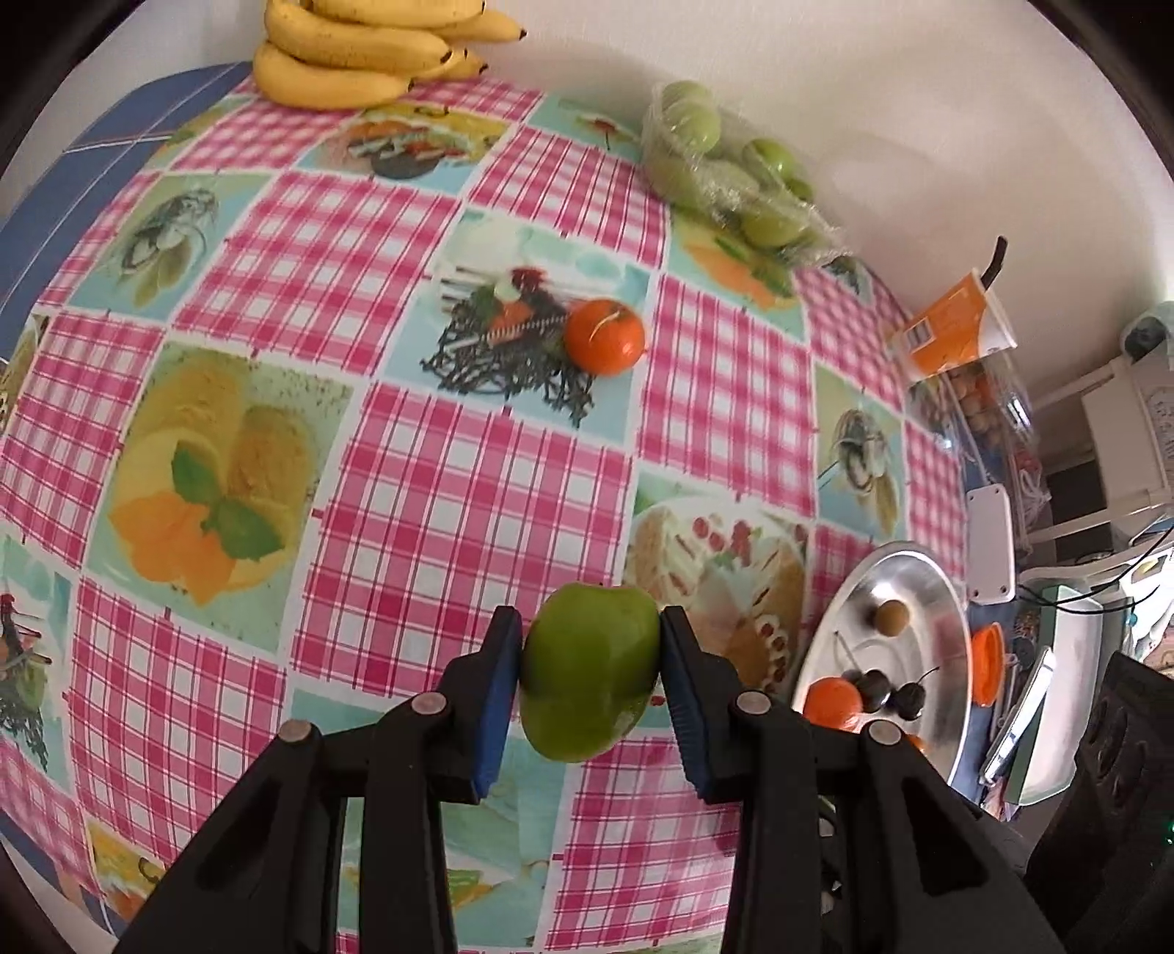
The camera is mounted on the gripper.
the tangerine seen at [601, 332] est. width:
36 mm
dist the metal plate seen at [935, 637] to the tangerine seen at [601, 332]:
323 mm
